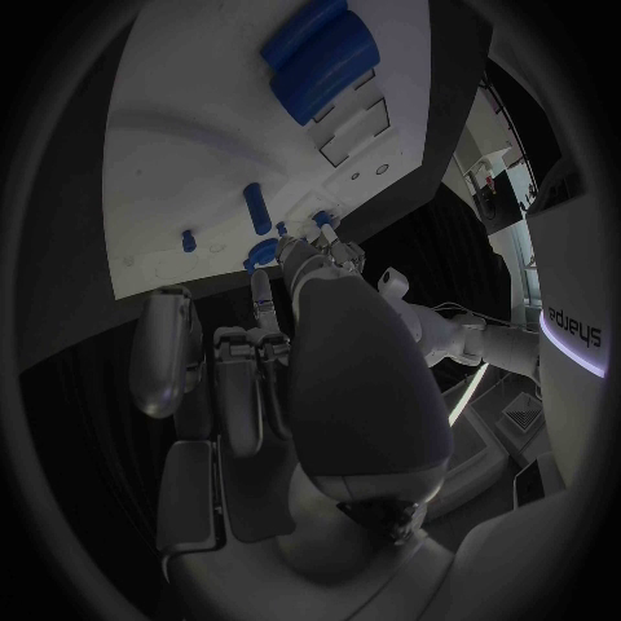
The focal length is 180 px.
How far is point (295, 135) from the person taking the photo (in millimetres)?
122

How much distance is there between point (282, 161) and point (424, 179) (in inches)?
15.65

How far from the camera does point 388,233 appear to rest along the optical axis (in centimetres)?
115.5

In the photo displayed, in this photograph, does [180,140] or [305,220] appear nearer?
[180,140]

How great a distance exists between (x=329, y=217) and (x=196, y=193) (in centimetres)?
23.9

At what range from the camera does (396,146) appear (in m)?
0.179

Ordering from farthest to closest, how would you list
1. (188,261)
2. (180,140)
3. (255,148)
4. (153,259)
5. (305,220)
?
(305,220) → (188,261) → (153,259) → (255,148) → (180,140)

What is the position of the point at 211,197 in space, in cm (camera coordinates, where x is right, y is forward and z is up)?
(-8.0, 12.2, 7.6)

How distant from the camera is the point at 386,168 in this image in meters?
0.221

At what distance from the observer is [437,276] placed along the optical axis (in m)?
1.117

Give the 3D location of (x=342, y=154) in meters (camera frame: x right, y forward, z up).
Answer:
(0.035, 0.143, 0.122)

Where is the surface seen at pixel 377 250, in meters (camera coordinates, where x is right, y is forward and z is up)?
(0.519, 1.181, 0.346)

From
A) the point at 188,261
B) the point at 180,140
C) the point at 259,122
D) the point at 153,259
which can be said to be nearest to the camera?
the point at 180,140

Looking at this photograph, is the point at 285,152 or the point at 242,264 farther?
the point at 242,264

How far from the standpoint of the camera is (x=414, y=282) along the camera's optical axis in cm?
115.1

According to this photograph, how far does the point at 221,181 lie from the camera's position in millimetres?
115

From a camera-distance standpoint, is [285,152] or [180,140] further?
[285,152]

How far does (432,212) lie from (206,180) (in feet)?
4.995

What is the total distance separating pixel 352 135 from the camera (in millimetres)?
123

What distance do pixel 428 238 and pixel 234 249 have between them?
4.581 ft

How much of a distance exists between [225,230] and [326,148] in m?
0.128

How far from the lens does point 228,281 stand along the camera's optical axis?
0.380 m

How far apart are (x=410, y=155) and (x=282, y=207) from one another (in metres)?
0.224
